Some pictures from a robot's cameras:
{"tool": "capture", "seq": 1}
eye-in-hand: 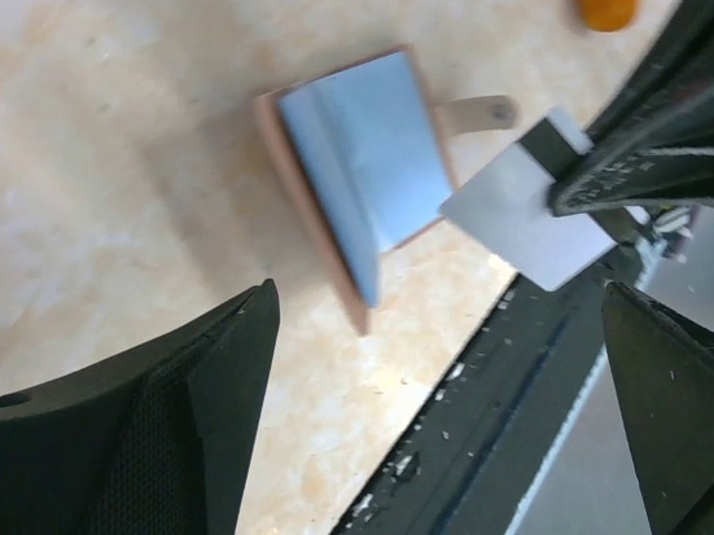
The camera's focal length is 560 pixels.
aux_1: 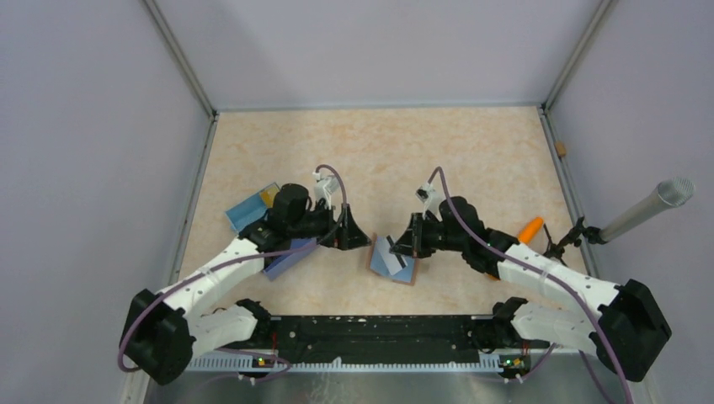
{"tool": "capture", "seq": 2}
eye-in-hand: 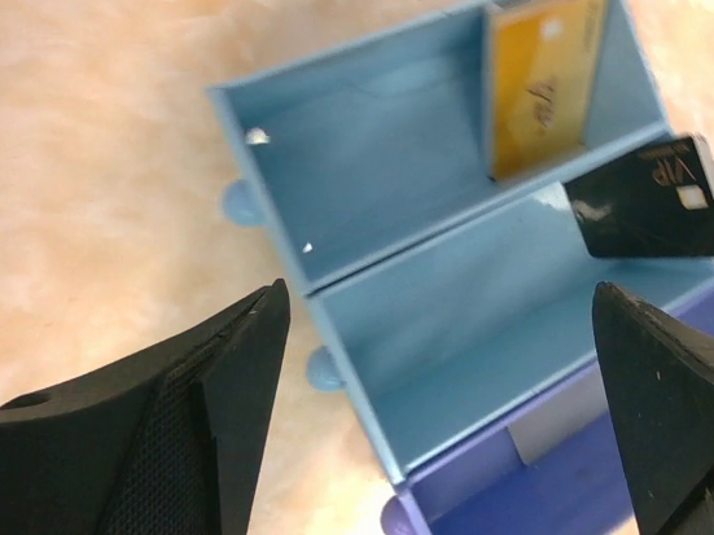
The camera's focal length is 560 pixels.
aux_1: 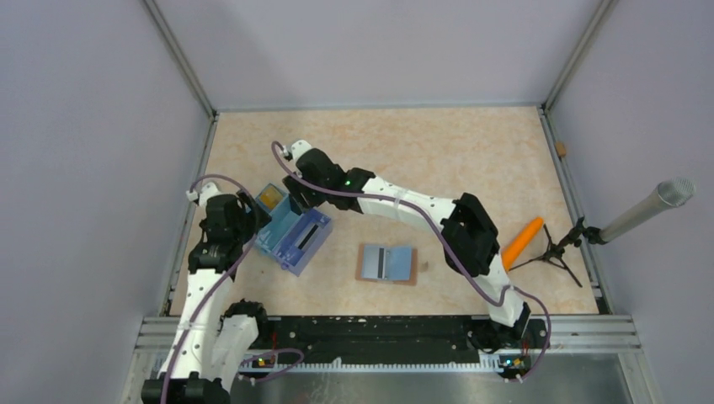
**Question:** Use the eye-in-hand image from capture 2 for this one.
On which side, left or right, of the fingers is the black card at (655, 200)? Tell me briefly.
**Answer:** Right!

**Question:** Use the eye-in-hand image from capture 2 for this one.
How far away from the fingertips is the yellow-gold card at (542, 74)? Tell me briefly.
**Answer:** 134mm.

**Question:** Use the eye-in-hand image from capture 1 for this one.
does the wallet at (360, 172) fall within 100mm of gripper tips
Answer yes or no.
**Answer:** no

